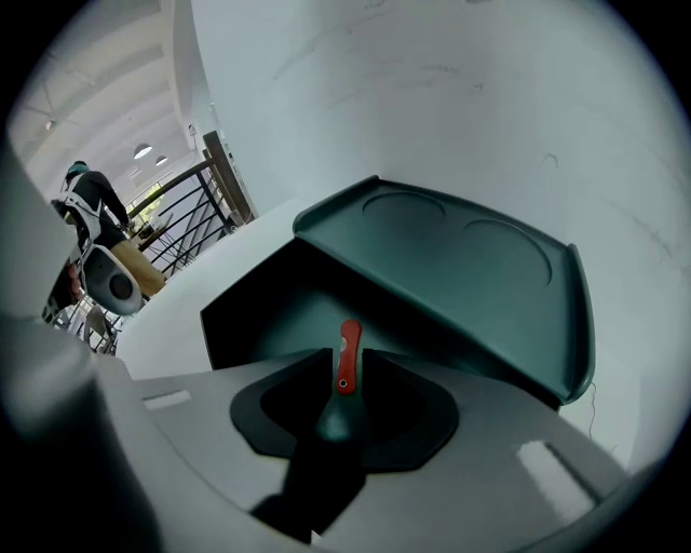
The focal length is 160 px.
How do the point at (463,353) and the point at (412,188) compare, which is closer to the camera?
the point at (463,353)
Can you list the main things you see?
I see an open dark green box, a small red item between gripper jaws, a pale wall, a metal railing, hanging lamps and a person.
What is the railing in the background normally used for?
It is normally used to keep people from falling over an edge and to give them something to hold.
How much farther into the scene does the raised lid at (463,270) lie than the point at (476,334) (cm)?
That's about 2.5 cm.
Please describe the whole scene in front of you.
A gripper holds a small red item in front of a dark green box whose lid is open, set on a white surface against a pale, scuffed wall. Off to the left, a person in a dark top and tan trousers with white straps on their back stands near a dark metal railing. Behind them is a bright room with a white ceiling and hanging lamps.
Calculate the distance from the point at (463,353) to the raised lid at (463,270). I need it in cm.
About 5.3 cm, straight-line.
